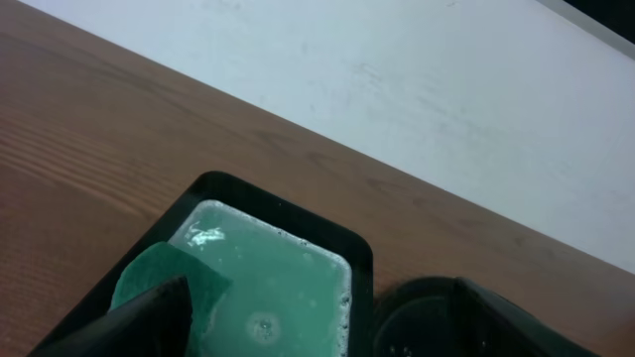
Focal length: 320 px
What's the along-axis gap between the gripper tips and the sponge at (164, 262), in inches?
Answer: 4.0in
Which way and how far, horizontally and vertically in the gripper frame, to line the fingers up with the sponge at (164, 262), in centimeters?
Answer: 10.6cm left / 7.6cm down
